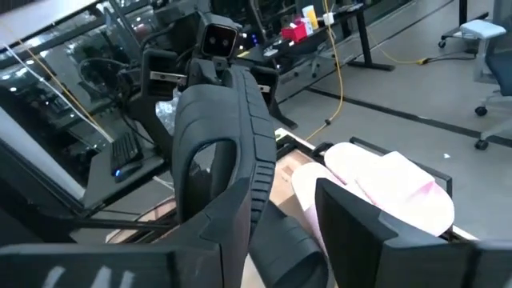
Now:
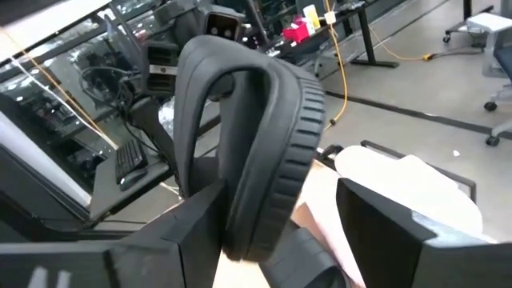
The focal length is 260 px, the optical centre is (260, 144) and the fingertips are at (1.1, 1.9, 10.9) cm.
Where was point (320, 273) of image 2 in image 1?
[305, 257]
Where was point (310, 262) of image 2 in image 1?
[295, 247]
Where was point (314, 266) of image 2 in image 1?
[299, 250]
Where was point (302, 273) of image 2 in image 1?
[288, 256]
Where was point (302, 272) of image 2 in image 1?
[288, 256]
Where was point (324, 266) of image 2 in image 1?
[308, 251]
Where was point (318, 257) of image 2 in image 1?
[303, 243]
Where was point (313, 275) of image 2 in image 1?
[298, 259]
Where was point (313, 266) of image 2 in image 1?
[298, 251]
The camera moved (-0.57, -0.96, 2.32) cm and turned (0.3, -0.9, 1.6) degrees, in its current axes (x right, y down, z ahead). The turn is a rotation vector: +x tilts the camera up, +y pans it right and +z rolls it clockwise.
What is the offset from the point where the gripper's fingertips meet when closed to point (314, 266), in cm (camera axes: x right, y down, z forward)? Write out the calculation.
Same point in image 1: (299, 250)
Lens distortion: small
With the camera's turn undone = (299, 250) rotated by (-0.3, 0.9, -1.6) degrees = (306, 251)
Parallax in y = 251 − 266 = -15 px
Pixels from centre = 251 − 144 = 107 px
Depth = (focal length × move down − pixels from centre × move ahead) / parallax = (260 × (-0.96) − 107 × 2.32) / (-15) = (-249.6 − 248.24) / (-15) = -497.84 / (-15) = 33.2 cm
Right of the camera = (x − centre x) × depth / focal length = (314 − 260) × 33.2 / 260 = 6.9 cm
Down from the camera = (y − centre y) × depth / focal length = (266 − 144) × 33.2 / 260 = 15.6 cm
Offset = (right, down, depth) − fingertips = (6.9, 15.6, 33.2) − (1.1, 1.9, 10.9) = (5.8, 13.7, 22.3) cm
If I closed now, would that point be between the fingertips? no
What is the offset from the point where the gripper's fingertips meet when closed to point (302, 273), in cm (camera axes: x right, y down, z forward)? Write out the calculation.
Same point in image 1: (288, 256)
Lens distortion: small
With the camera's turn undone = (288, 256) rotated by (-0.3, 0.9, -1.6) degrees = (295, 257)
Parallax in y = 257 − 273 = -16 px
Pixels from centre = 257 − 144 = 113 px
Depth = (focal length × move down − pixels from centre × move ahead) / parallax = (260 × (-0.96) − 113 × 2.32) / (-16) = (-249.6 − 262.16) / (-16) = -511.76 / (-16) = 32.0 cm
Right of the camera = (x − centre x) × depth / focal length = (302 − 260) × 32.0 / 260 = 5.2 cm
Down from the camera = (y − centre y) × depth / focal length = (273 − 144) × 32.0 / 260 = 15.9 cm
Offset = (right, down, depth) − fingertips = (5.2, 15.9, 32.0) − (1.1, 1.9, 10.9) = (4.1, 14.0, 21.1) cm
If I closed now, would that point be between the fingertips? no
